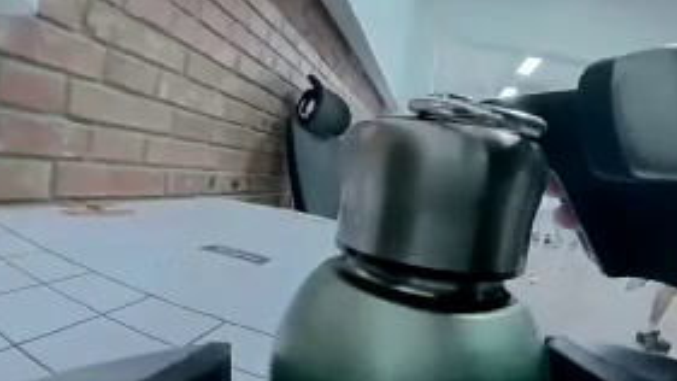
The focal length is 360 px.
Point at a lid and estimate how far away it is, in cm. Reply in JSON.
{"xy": [439, 186], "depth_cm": 8.0}
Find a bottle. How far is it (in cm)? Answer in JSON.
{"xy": [408, 365], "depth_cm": 7.4}
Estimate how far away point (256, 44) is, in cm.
91.7
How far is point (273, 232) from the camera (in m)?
0.58
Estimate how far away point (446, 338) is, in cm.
7.8
